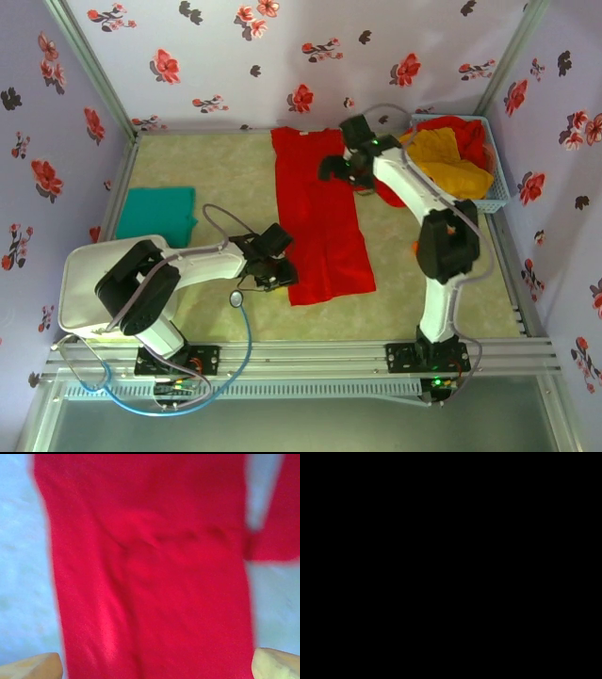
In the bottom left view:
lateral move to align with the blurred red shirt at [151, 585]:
left 3 millimeters
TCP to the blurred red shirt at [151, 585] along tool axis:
138 millimeters
